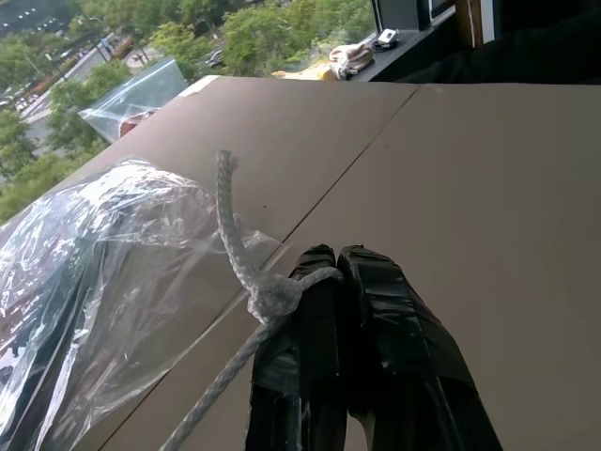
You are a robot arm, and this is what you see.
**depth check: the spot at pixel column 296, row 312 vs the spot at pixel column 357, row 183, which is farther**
The spot at pixel column 357, row 183.

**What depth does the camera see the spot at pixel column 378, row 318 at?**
About 2.5 inches.

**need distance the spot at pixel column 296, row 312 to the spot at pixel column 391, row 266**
About 0.9 inches.

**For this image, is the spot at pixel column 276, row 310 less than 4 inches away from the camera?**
Yep.

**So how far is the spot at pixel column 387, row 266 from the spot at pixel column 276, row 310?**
About 1.0 inches.

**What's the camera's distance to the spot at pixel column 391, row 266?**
About 3.0 inches.

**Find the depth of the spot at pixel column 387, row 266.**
About 3.0 inches.

